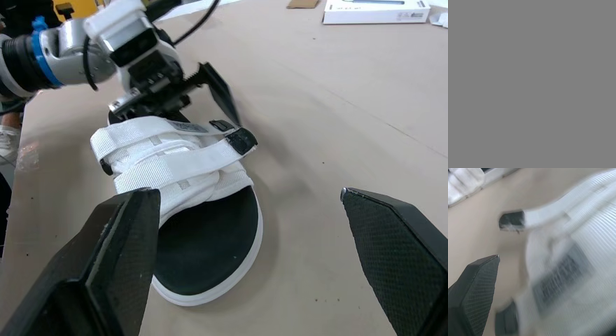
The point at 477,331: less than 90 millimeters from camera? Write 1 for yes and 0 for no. 1
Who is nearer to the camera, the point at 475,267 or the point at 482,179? the point at 475,267
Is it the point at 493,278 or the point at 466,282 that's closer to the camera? the point at 466,282
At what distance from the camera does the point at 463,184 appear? 291 millimeters
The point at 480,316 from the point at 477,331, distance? 6 millimeters
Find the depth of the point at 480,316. 71 millimeters
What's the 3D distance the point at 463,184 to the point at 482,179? 37 millimeters
